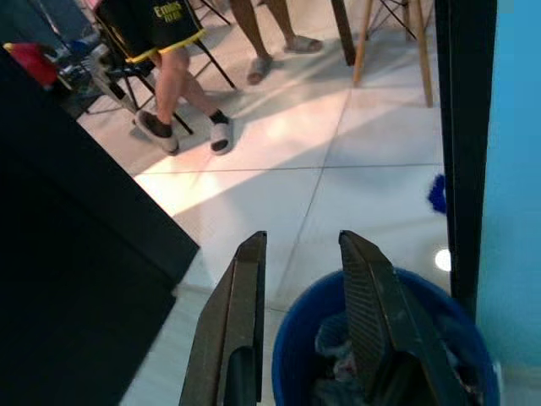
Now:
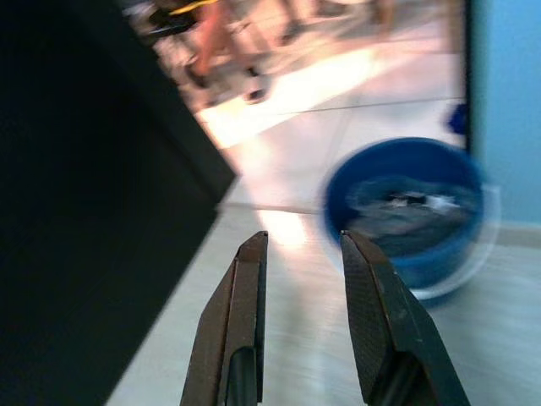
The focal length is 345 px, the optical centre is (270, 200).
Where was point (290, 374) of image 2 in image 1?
out of view
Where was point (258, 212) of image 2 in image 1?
hidden
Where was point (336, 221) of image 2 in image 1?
[294, 376]
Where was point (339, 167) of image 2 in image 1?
[297, 304]
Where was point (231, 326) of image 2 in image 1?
on the gripper
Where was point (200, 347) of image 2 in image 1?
on the gripper
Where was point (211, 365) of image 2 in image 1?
on the gripper
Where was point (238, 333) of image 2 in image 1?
on the gripper
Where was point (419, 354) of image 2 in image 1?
on the gripper
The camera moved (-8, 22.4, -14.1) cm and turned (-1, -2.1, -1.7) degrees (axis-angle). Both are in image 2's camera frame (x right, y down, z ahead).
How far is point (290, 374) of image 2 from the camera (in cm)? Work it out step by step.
In image 1: out of view, so can't triangulate
Depth ~ 77.8 cm
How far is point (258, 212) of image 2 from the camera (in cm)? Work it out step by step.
In image 1: hidden, so can't triangulate
Depth ~ 113.6 cm
